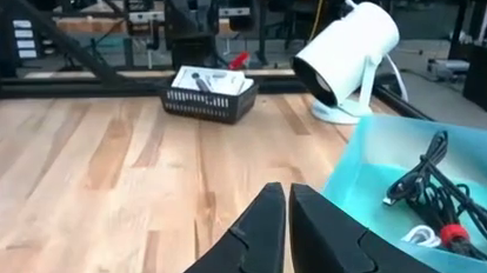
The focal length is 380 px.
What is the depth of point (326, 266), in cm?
7.3
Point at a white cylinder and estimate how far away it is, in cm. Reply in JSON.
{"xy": [359, 38], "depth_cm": 58.5}
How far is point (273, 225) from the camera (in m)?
0.078
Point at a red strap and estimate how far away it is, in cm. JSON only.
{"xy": [453, 232], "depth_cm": 34.8}
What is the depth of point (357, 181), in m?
0.459
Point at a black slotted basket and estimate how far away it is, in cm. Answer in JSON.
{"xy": [224, 108], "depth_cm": 58.9}
